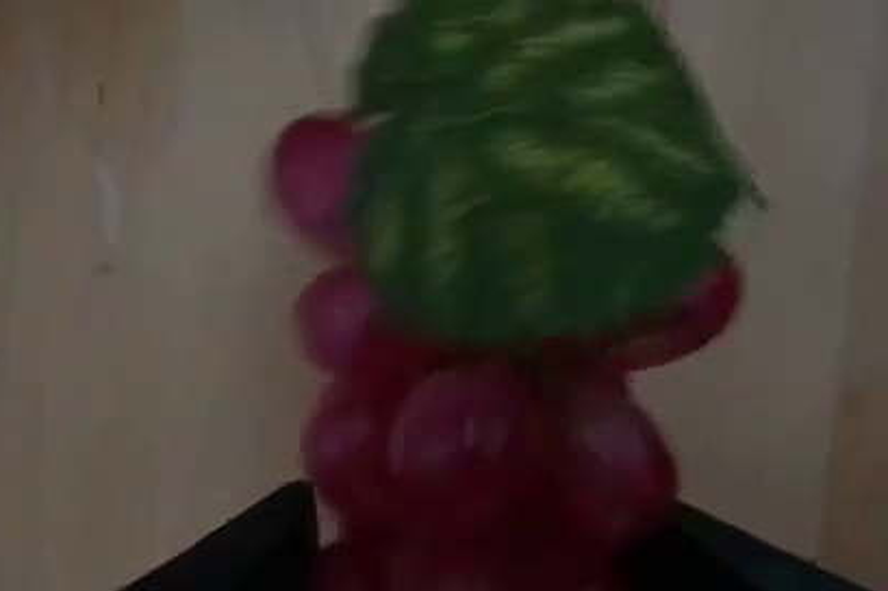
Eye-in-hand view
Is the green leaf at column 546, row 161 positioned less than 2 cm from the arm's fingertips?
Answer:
no
